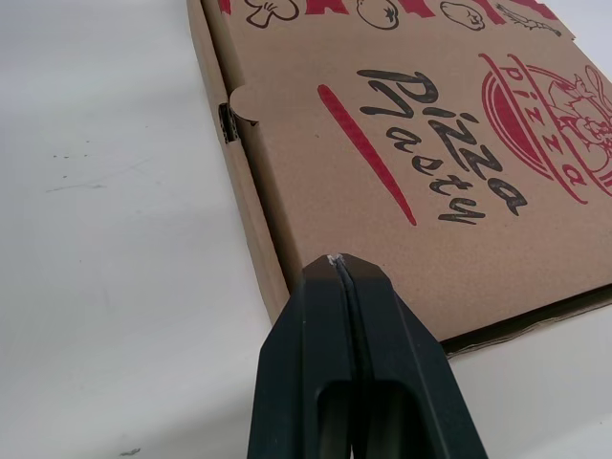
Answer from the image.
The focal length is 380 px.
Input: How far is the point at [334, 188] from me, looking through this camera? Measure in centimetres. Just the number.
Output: 11.7
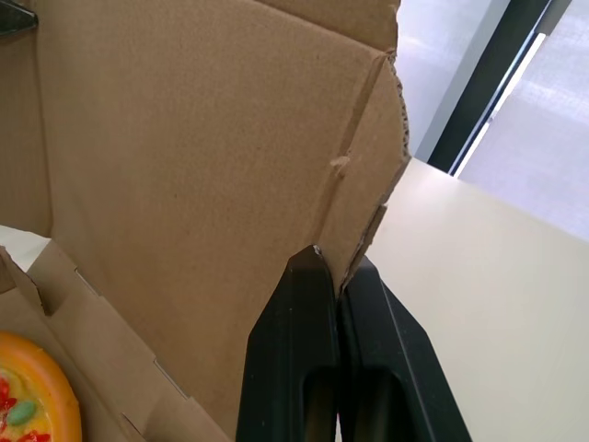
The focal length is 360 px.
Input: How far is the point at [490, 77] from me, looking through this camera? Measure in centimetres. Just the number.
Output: 61.1
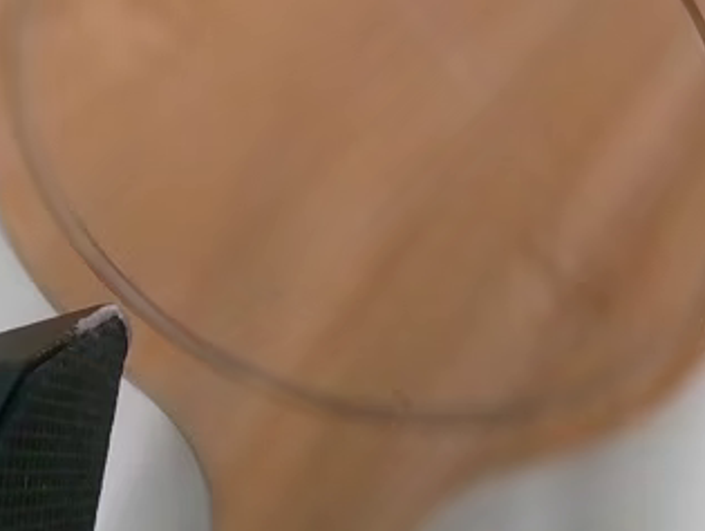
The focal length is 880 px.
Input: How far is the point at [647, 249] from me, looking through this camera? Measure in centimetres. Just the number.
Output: 19.7
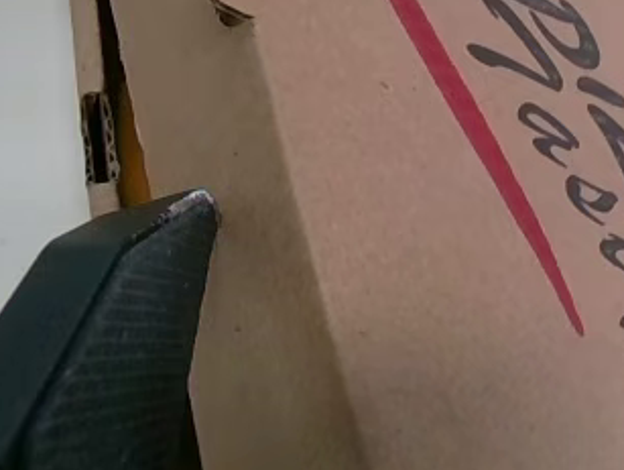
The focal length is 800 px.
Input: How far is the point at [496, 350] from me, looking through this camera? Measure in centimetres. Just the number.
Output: 9.9
